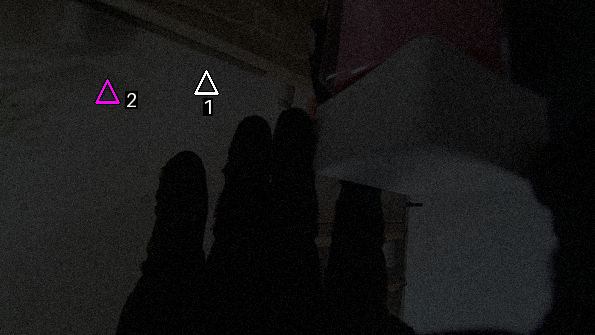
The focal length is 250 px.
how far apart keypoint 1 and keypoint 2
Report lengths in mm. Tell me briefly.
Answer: 192 mm or so.
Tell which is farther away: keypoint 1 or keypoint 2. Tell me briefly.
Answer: Keypoint 1 is more distant.
